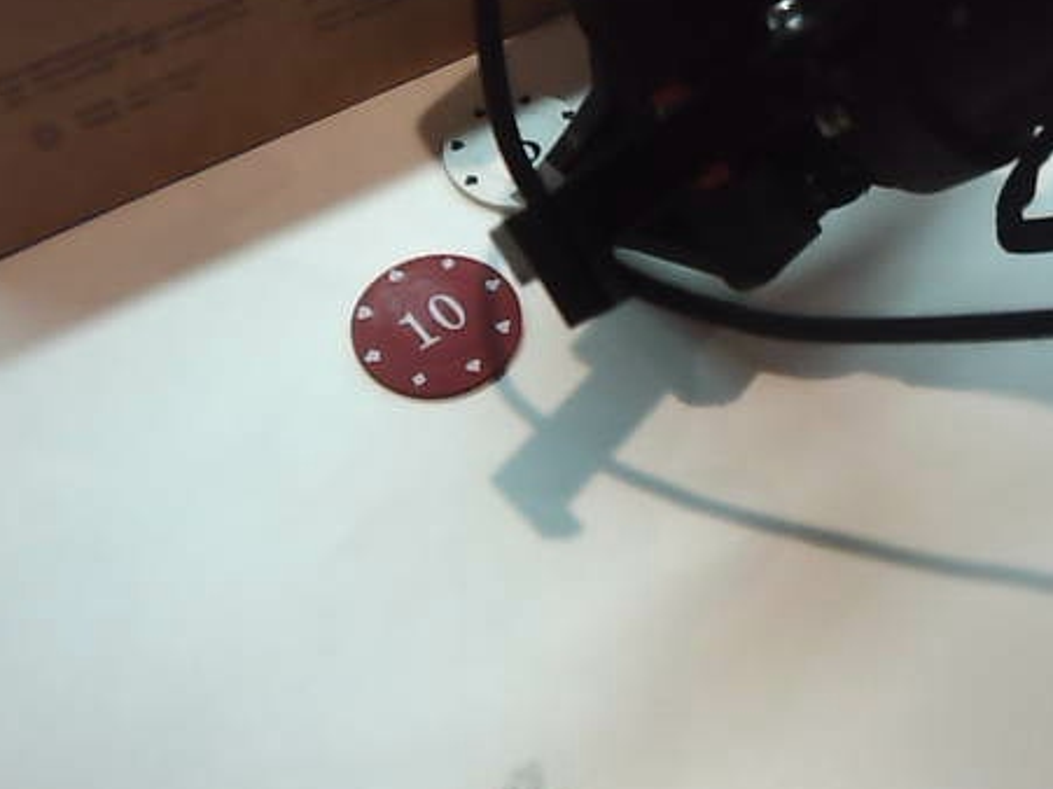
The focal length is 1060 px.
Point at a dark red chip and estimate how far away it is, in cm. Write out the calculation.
Pixel: (437, 325)
Edge pixels: (352, 341), (518, 313)
Apparent span = sqrt((518 - 352)^2 + (341 - 313)^2) = 168 px
Actual span: about 3.8 cm
Distance from the camera = focal length * actual span / apparent span = 1060 * 3.8 / 168 = 24.0 cm
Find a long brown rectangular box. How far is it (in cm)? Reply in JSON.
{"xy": [64, 75], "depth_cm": 23.2}
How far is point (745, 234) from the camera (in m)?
0.178
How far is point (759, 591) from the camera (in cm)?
21.4
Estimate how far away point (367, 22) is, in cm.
26.4
